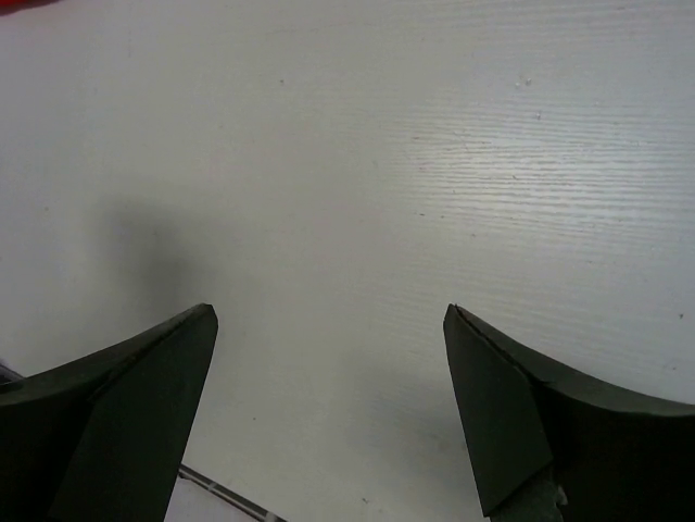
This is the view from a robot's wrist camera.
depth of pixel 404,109 Approximately 0.291 m.
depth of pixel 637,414 Approximately 0.056 m.
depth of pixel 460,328 Approximately 0.131 m.
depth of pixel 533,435 Approximately 0.081 m.
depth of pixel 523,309 Approximately 0.253 m.
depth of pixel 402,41 Approximately 0.294 m.
